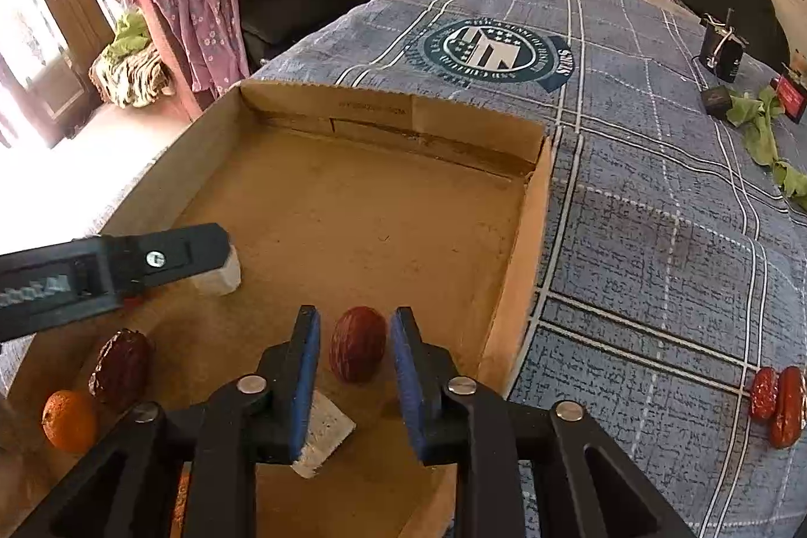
**Question:** If this photo were flipped top to bottom, which half would the part of the purple cloth located at [194, 3] appear in, left or right?
**Answer:** left

**Question:** Suppose a camera move to centre the purple cloth located at [194, 3] is too small. Which side of centre will the purple cloth located at [194, 3] still be on, left or right?
**Answer:** left

